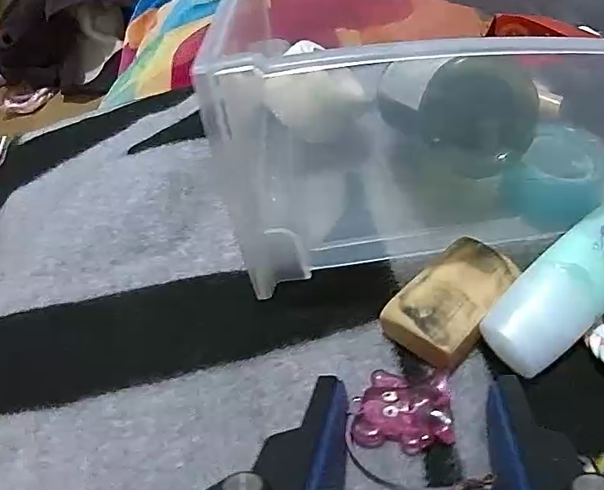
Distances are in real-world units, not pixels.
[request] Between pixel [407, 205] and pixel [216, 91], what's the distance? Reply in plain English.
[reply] It comes to 6.4 cm.
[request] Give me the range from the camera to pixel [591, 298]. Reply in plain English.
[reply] About 11.7 cm.
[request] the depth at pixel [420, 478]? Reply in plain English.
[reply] About 10.8 cm from the camera.
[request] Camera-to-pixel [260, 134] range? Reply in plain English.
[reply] Close to 11.9 cm.
